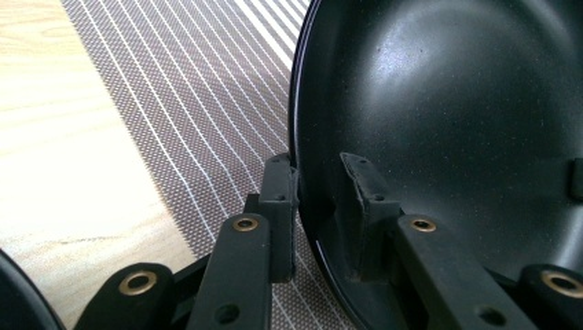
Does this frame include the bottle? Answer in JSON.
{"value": false}
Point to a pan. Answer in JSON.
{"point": [468, 103]}
